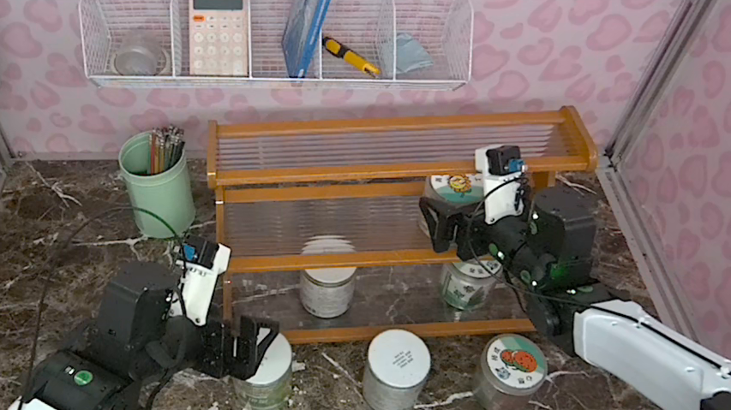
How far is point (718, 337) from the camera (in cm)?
100.9
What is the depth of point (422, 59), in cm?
101.3
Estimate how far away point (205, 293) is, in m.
0.694
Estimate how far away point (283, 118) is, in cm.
121.5
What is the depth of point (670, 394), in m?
0.531
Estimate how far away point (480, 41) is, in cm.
109.2
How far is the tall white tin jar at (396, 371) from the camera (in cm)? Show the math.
True span ≈ 8.4 cm
Edge pixels: (364, 366), (428, 376)
Span in the image = √((428 − 364)² + (376 − 366)²) = 65 px
Focal length ≈ 640 px
Depth = focal length × true span / span in the image = 640 × 8.4 / 65 = 82.7 cm
